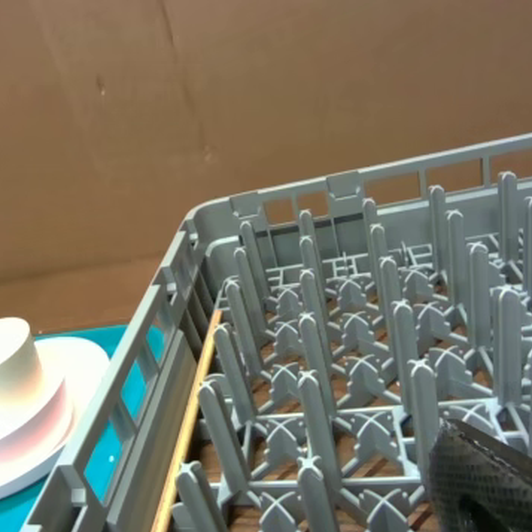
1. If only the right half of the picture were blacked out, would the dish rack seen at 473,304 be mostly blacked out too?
yes
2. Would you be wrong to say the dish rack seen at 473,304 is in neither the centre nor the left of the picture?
no
